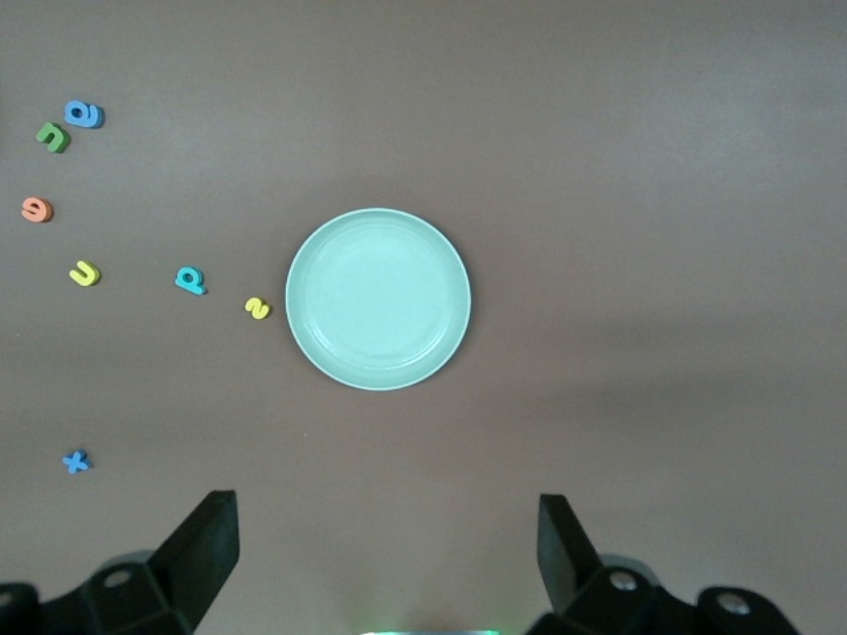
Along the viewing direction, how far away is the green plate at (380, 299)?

0.567 meters

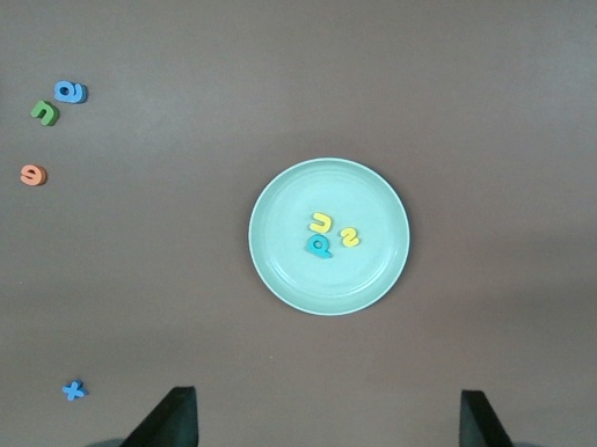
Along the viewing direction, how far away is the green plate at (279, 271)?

0.577 meters

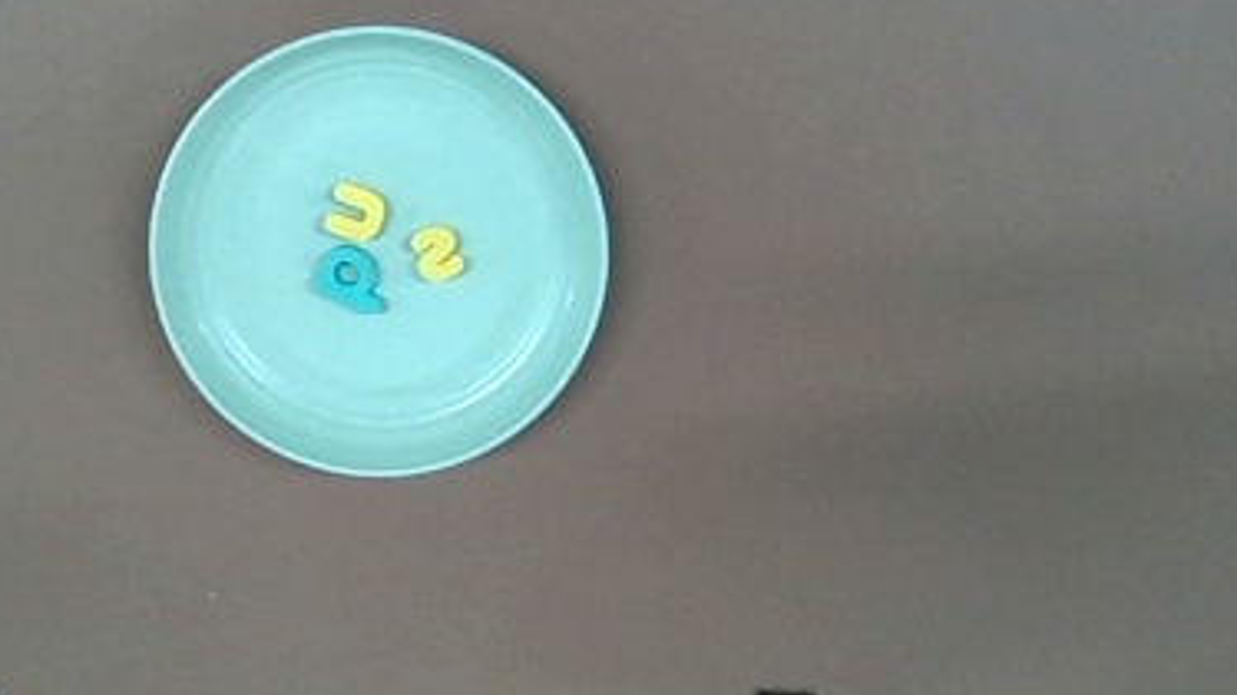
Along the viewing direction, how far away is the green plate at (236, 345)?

0.576 meters

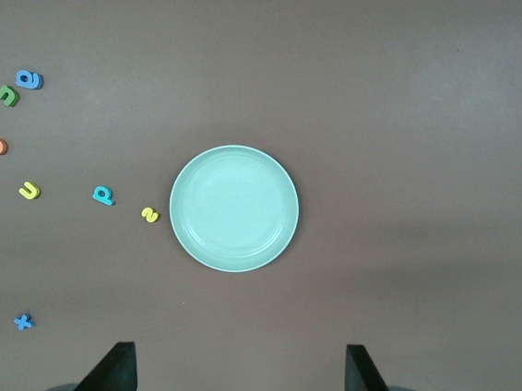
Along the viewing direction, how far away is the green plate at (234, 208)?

0.567 meters

